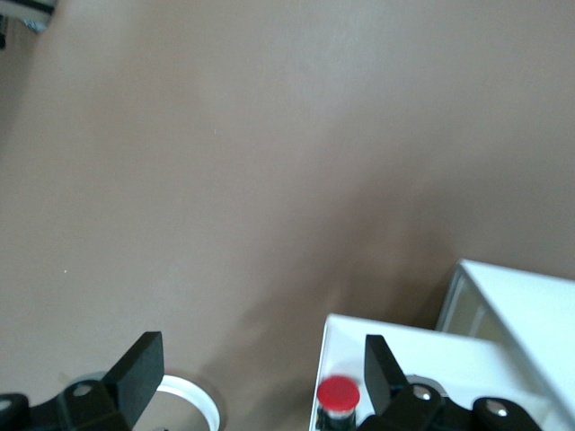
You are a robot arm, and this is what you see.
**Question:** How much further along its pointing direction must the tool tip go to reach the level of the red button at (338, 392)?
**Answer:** In the gripper's forward direction, the gap from the tips to the red button at (338, 392) measures 4.6in.

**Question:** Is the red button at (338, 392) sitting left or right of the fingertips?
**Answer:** Relative to my fingers, the red button at (338, 392) is on my right.

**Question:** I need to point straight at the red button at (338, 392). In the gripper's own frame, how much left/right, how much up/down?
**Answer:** To line the gripper up with the red button at (338, 392) in its own frame, it should move 2.1in right and 4.1in down.

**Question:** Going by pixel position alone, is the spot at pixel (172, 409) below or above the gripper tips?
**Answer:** The spot at pixel (172, 409) appears below the gripper tips in the frame.

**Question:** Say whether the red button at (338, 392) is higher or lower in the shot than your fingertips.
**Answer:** The red button at (338, 392) is lower in the shot.

